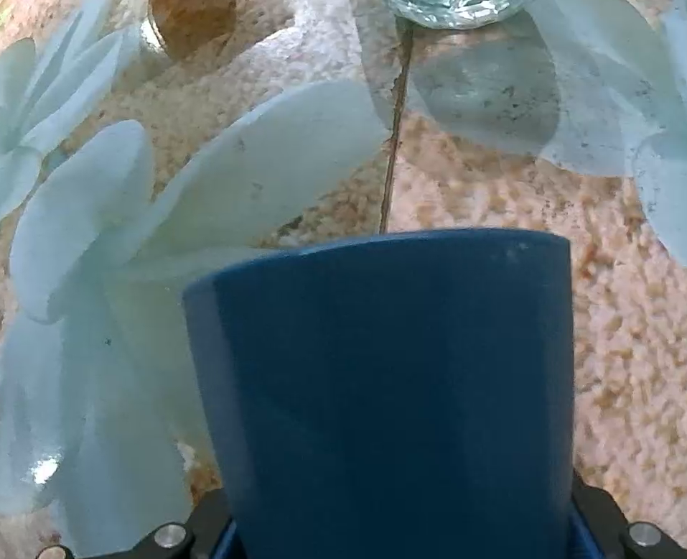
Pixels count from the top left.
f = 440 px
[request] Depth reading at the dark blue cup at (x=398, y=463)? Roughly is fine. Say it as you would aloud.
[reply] five centimetres
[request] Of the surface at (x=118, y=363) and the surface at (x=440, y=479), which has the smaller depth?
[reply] the surface at (x=440, y=479)
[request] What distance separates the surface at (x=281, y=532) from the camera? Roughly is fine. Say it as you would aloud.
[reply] six centimetres
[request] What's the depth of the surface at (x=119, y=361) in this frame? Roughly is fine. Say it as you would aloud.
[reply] fourteen centimetres
